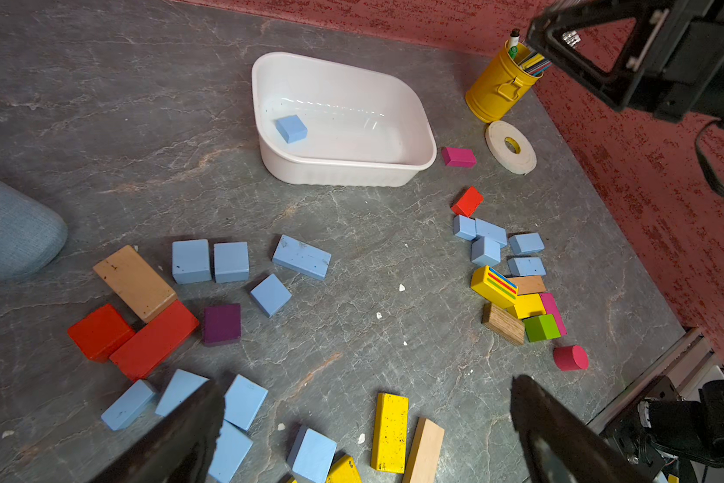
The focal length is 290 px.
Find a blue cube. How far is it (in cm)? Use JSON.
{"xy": [230, 252], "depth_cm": 28.6}
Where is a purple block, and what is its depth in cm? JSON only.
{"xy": [222, 318], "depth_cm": 26.0}
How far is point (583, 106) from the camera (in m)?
0.724
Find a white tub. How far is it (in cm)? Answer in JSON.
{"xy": [369, 142], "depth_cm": 46.0}
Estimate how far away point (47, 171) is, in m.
0.282
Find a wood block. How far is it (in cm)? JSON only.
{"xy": [124, 269], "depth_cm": 24.7}
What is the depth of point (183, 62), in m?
0.393
